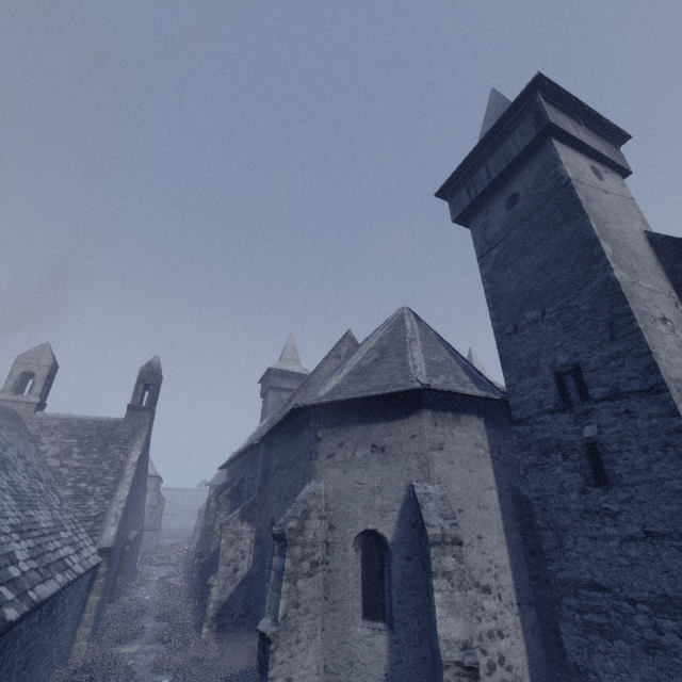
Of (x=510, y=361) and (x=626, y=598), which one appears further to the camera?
(x=510, y=361)

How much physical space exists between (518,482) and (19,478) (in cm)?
1503

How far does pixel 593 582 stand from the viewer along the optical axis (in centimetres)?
661

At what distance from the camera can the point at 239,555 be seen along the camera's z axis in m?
13.2

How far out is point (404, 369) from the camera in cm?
995

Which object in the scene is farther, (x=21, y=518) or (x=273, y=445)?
(x=273, y=445)

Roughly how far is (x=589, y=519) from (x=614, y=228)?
6.71 metres

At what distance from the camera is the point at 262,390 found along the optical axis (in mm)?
31562

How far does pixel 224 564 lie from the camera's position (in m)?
12.9

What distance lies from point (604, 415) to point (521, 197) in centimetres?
645

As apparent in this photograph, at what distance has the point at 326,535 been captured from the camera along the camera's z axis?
8758mm

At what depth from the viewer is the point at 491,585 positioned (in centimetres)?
766

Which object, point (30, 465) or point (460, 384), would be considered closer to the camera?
point (460, 384)

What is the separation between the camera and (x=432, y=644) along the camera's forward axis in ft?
21.9

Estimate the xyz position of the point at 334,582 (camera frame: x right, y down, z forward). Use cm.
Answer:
(-17, 583, 823)

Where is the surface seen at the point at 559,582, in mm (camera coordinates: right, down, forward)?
(4598, 5068, 7160)

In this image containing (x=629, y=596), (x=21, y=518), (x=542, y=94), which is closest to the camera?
(x=629, y=596)

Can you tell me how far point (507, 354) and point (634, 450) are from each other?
3.60 metres

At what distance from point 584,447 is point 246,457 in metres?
15.8

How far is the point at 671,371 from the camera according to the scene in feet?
20.9

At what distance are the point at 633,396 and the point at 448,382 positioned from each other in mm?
4061

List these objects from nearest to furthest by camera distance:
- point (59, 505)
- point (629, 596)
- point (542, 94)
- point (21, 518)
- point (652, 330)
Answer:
point (629, 596) < point (652, 330) < point (21, 518) < point (542, 94) < point (59, 505)

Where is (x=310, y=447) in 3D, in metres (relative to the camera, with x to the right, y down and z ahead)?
(-0.90, 3.15, 10.13)
